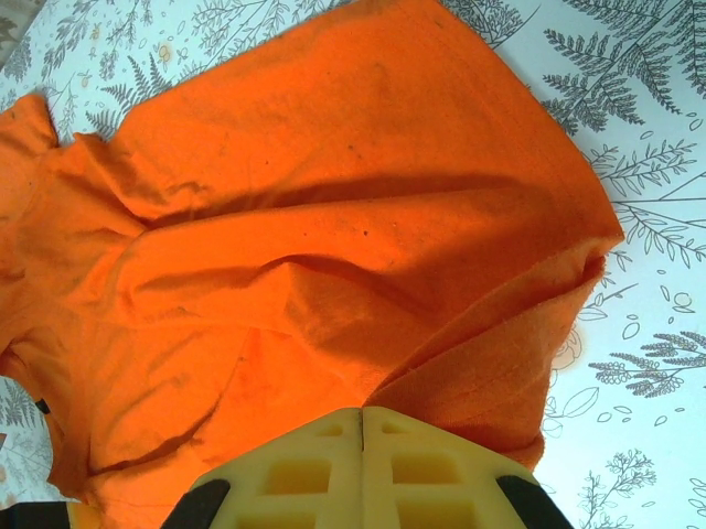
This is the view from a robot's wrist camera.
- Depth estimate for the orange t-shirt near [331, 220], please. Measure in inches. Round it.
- 9 inches
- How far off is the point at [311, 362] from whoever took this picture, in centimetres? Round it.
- 26 centimetres
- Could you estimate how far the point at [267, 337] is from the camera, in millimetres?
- 281 millimetres
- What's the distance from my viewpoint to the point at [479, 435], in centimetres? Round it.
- 11 centimetres
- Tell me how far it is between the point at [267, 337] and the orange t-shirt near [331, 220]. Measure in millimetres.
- 94 millimetres
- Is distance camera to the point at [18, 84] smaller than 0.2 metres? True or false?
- False
